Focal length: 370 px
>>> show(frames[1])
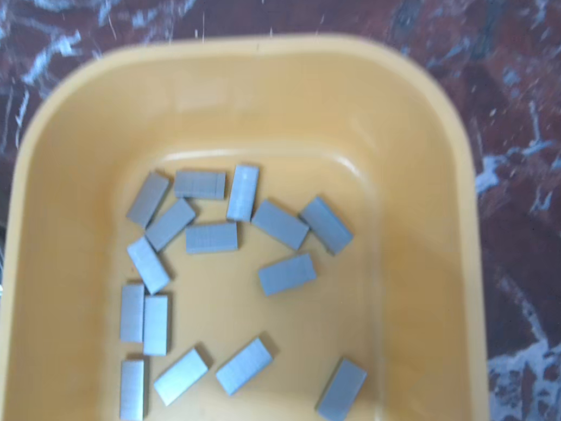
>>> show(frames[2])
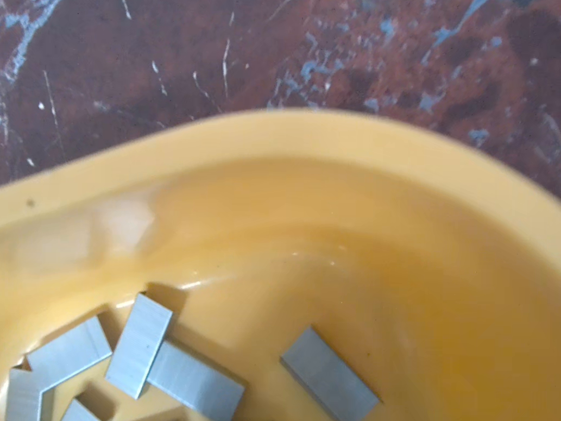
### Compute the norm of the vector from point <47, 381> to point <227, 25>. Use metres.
0.119 m

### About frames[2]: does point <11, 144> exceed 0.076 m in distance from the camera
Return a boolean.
true

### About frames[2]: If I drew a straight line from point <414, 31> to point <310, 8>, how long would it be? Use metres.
0.031 m

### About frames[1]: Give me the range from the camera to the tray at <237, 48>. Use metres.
0.142 m

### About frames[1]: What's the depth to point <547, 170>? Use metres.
0.202 m

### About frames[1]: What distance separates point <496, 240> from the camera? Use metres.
0.194 m

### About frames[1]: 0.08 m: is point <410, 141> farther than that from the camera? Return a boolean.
true

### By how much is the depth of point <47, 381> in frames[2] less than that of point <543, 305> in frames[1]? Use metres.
0.085 m

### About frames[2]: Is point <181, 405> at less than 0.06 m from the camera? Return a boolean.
false

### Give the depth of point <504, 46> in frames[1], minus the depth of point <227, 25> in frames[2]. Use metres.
0.094 m

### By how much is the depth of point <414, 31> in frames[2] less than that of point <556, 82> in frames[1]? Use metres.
0.094 m

